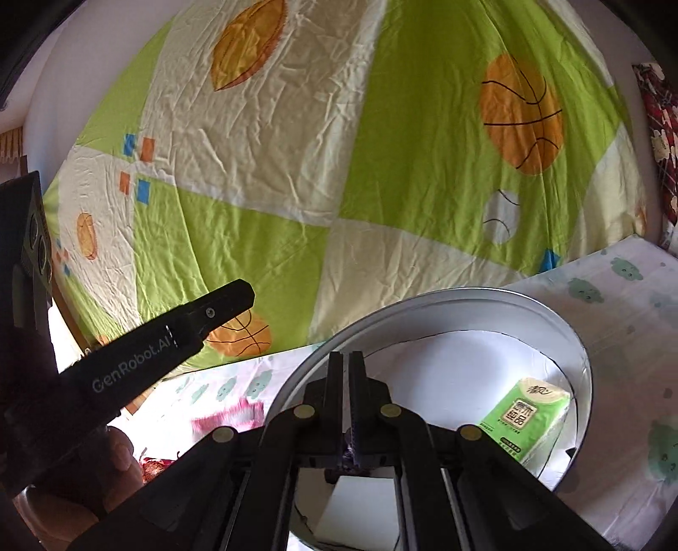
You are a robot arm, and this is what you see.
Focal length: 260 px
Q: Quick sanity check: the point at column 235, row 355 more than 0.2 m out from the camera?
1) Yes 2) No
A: 1
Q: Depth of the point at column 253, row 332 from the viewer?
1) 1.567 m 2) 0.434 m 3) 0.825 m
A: 2
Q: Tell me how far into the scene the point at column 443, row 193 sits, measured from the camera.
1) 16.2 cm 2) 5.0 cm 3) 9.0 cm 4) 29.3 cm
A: 4
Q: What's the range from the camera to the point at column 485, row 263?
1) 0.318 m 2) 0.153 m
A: 1
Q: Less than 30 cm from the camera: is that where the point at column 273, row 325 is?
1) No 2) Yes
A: 1
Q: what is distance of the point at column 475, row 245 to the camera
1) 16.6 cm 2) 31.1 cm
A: 2
